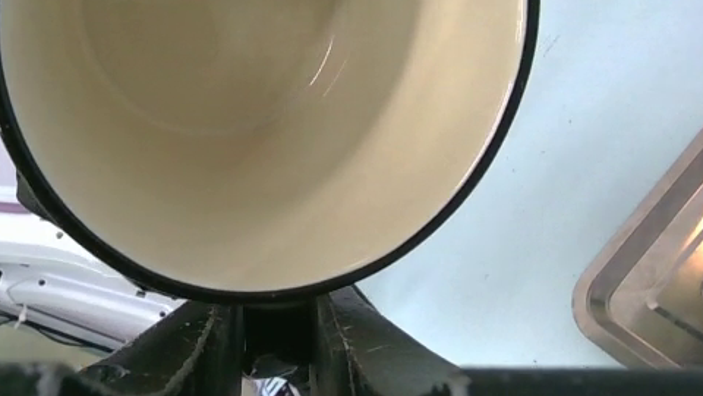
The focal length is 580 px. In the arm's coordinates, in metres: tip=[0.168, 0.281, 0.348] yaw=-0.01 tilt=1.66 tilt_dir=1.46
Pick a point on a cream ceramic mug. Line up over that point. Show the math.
Cream ceramic mug: at (255, 55)
Going straight down, the gripper lands: below the picture
Gap right in the picture ≈ 0.033 m
Gap up in the picture ≈ 0.024 m
Picture right, in the arm's axes = (cos(yaw), sin(yaw)) = (cos(-0.01), sin(-0.01)) = (1.000, -0.010)
Picture up, in the arm's axes = (-sin(yaw), cos(yaw)) = (0.010, 1.000)
Move = gap right × picture right + gap up × picture up = 0.033 × (1.000, -0.010) + 0.024 × (0.010, 1.000) = (0.033, 0.024) m
Target = tip + move = (0.168, 0.281) + (0.033, 0.024) = (0.201, 0.305) m
Distance to move = √(0.033² + 0.024²) = 0.041 m
Lined up before the move (within 0.02 m)? 0.041 ≥ 0.02, so no
